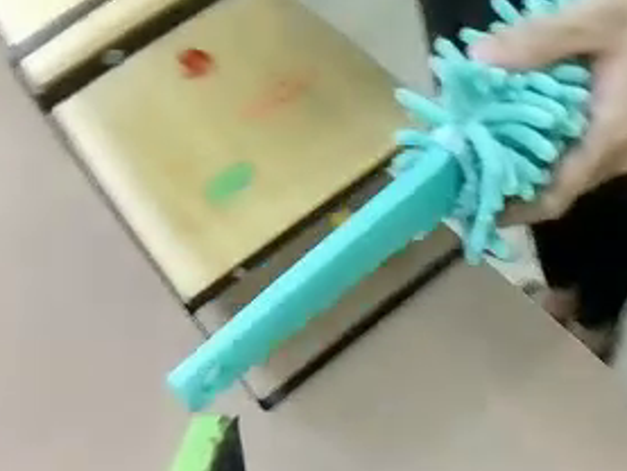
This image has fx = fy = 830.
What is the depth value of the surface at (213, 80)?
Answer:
The camera is 62cm from the surface at (213, 80).
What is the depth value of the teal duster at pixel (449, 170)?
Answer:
The camera is 34cm from the teal duster at pixel (449, 170).
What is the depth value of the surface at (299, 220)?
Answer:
The camera is 52cm from the surface at (299, 220).
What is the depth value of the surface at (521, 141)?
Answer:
The camera is 33cm from the surface at (521, 141).
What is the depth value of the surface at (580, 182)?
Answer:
The camera is 35cm from the surface at (580, 182).
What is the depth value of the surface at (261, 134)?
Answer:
The camera is 57cm from the surface at (261, 134).
